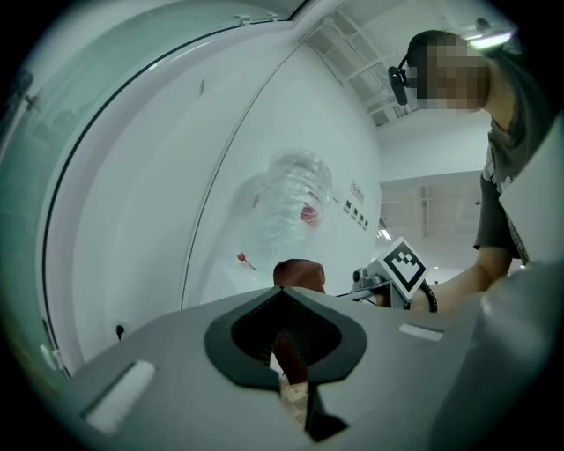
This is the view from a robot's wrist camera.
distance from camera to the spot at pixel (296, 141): 71.3 cm
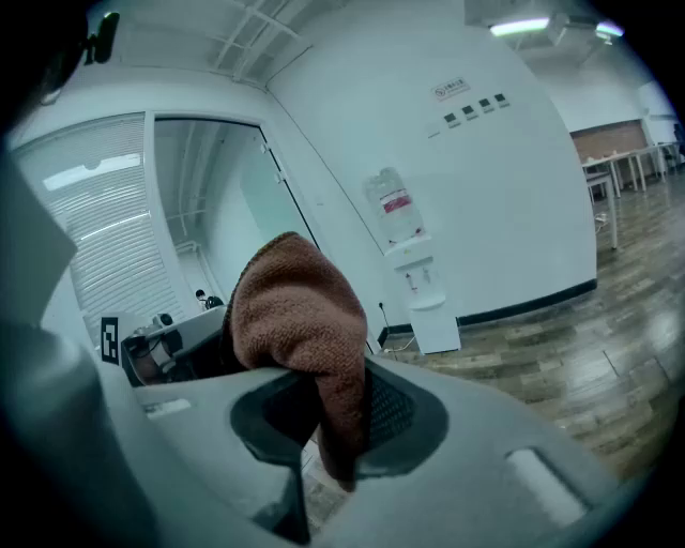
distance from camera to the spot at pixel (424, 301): 96.6 cm
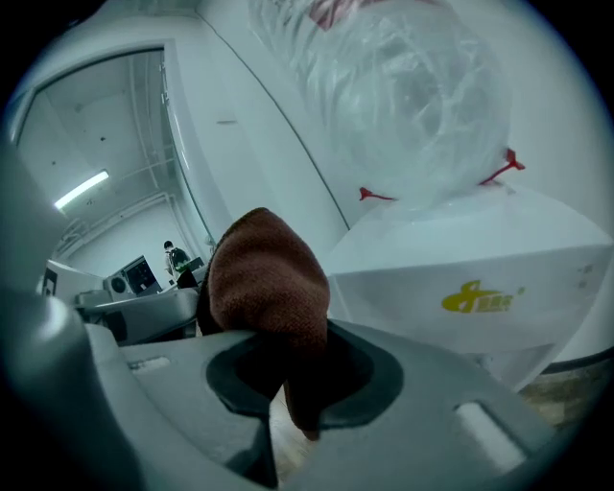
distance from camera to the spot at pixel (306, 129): 36.1 cm
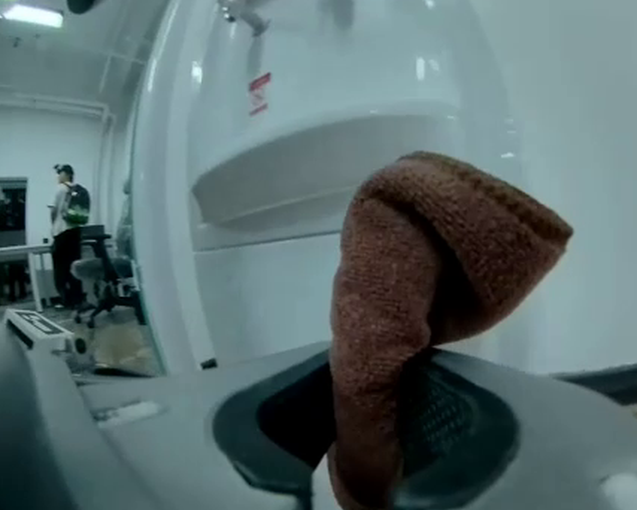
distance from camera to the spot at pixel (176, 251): 62.4 cm
